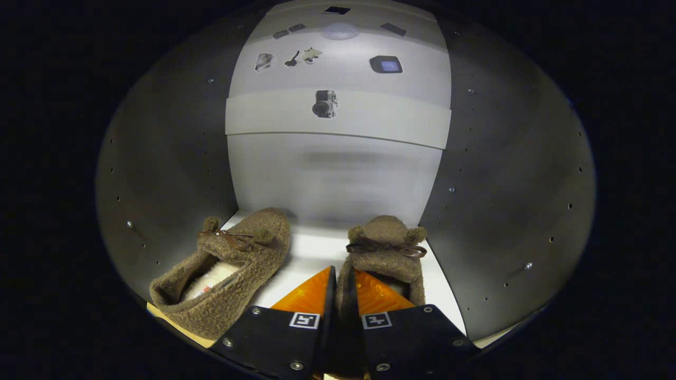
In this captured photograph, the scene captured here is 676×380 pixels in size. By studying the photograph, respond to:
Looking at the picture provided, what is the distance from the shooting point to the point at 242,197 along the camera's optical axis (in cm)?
26.7

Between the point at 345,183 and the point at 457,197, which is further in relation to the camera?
the point at 345,183

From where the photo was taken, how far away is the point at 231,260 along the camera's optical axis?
11.3cm

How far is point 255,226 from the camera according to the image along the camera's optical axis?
0.175 m

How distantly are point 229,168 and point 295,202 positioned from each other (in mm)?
132

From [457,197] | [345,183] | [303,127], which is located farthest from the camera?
[345,183]

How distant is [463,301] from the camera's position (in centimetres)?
11.5

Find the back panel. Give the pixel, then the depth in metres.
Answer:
(332,174), 0.238 metres

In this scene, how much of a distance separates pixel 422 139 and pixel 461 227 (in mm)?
140

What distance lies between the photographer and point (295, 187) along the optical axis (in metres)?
0.251

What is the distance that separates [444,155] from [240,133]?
29.8 centimetres

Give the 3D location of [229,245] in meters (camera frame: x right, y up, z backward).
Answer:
(-0.097, -0.048, -0.120)

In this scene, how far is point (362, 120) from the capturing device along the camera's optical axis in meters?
0.200

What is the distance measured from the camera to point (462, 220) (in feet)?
0.535

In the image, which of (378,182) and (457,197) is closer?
(457,197)

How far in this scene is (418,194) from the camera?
0.246 metres

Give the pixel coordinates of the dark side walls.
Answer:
(169, 174)

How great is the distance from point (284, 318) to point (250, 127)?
25.5cm

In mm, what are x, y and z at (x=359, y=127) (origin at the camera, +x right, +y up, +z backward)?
(21, 101, -205)
